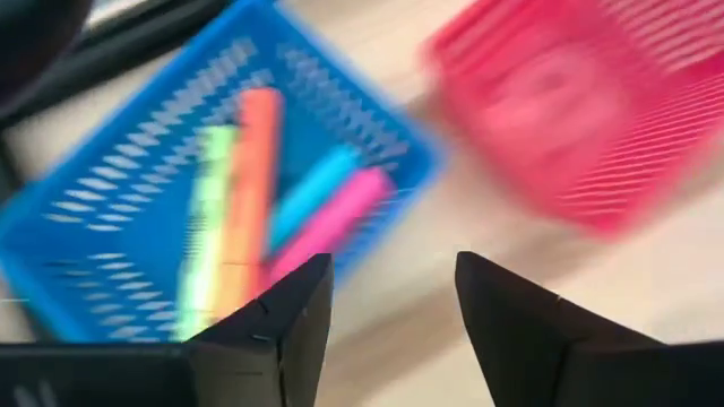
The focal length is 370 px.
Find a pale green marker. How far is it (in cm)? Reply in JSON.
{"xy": [209, 192], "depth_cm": 17.3}
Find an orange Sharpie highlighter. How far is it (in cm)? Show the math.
Location: (252, 176)
Edge pixels: (228, 201), (269, 206)
Size in pixels = √((269 - 228)² + (206 - 201)²) = 41 px
Real size ≈ 1.8 cm
Depth = focal length · real size / size in pixels = 370 · 1.8 / 41 = 16.2 cm
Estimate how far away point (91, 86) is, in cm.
20.4
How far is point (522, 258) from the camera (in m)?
0.203
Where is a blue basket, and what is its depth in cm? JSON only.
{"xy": [94, 222], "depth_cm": 17.7}
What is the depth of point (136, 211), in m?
0.188
